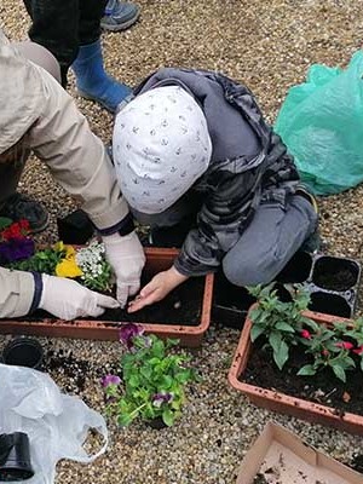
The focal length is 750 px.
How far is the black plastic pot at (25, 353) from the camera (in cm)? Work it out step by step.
Edge pixels: (1, 353), (44, 353)
Real size ≈ 12.5 cm
Size in the image = 44 - 1 = 43 px
Distance from the camera = focal length * real size / size in the image = 750 * 12.5 / 43 = 218.0 cm
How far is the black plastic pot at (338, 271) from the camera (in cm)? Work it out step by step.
Edge pixels: (311, 273), (360, 273)
Real size ≈ 14.5 cm
Size in the image = 360 - 311 = 49 px
Distance from the camera = focal length * real size / size in the image = 750 * 14.5 / 49 = 221.9 cm
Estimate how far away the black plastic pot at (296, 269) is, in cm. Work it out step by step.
Edge pixels: (306, 251), (281, 283)
Real size ≈ 11.9 cm
Size in the image = sqrt((306 - 281)^2 + (283 - 251)^2) = 41 px
Distance from the camera = focal length * real size / size in the image = 750 * 11.9 / 41 = 217.7 cm
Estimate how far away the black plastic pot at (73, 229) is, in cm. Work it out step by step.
Edge pixels: (57, 227), (94, 227)
Real size ≈ 12.3 cm
Size in the image = 94 - 57 = 37 px
Distance from the camera = focal length * real size / size in the image = 750 * 12.3 / 37 = 249.3 cm
